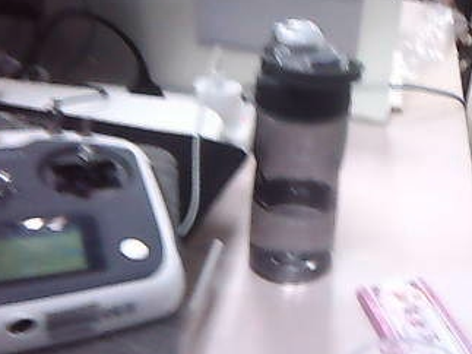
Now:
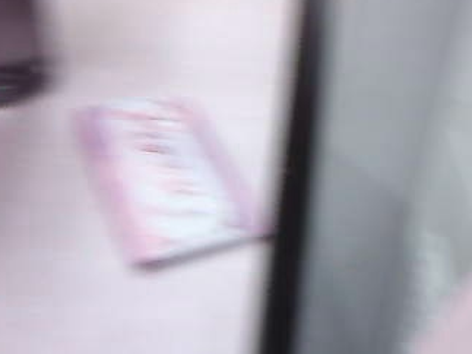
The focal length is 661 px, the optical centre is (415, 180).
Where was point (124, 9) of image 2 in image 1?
[360, 199]
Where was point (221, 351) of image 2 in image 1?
out of view
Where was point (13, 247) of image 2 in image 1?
out of view
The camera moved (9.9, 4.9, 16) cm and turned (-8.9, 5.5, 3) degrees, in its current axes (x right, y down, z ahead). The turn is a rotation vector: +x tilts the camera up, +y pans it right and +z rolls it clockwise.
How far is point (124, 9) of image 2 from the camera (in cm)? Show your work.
In image 1: (360, 199)
Lens distortion: small
Without the rotation = (360, 199) rotated by (8.9, -5.5, -3) degrees = (293, 100)
Disparity in x = 293 - 124 = 169 px
Pixels from centre = 293 - 415 = -122 px
Depth = (focal length * move right - pixels from centre * move ahead) / disparity = (661 * 9.9 - (-122) * 16) / 169 = (6543.9 - (-1952)) / 169 = 8495.9 / 169 = 50.3 cm
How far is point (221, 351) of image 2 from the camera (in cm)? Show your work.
In image 1: out of view, so can't triangulate
Depth: about 28.3 cm
